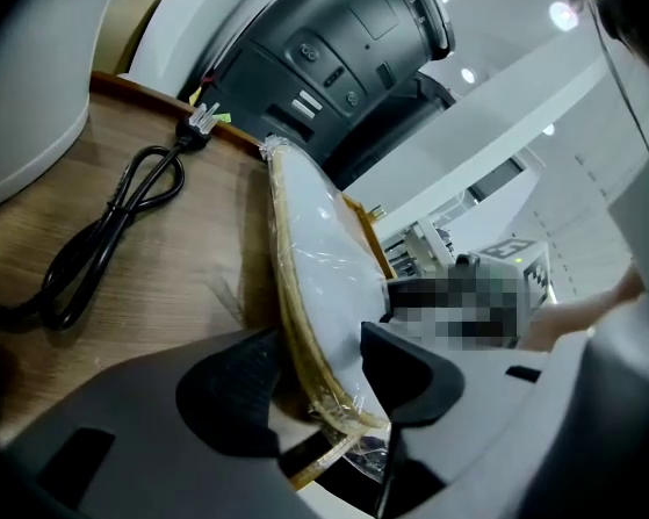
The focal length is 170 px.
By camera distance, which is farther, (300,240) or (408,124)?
(408,124)

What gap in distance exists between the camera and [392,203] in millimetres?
610

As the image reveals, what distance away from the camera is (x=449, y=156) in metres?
0.475

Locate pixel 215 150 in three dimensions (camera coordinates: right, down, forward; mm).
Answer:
(-106, -104, 134)

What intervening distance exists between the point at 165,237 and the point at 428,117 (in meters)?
1.153

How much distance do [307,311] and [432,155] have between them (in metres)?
0.713

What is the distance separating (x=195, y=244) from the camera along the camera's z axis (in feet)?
0.320

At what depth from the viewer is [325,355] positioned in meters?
0.092

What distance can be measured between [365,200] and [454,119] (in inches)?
19.52

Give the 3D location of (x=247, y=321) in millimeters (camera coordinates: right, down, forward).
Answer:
(-49, 40, 105)

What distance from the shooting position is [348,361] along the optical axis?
99 mm

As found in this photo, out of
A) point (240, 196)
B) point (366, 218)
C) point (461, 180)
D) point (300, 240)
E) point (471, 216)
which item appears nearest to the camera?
point (300, 240)

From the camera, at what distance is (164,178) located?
0.295 ft

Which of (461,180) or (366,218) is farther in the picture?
(461,180)

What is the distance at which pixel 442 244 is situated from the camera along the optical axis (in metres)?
0.660

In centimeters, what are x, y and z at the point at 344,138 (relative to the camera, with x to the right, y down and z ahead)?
(9.0, -53.8, 67.3)

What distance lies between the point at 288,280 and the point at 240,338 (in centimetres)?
4.1

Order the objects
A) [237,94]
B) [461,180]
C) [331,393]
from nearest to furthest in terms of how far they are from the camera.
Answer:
[331,393] < [237,94] < [461,180]

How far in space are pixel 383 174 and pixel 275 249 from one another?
0.691 m

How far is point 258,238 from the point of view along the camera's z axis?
138mm

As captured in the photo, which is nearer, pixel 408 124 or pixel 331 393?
pixel 331 393

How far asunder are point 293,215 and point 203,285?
0.073 meters

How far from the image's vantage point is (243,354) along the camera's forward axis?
0.208 ft
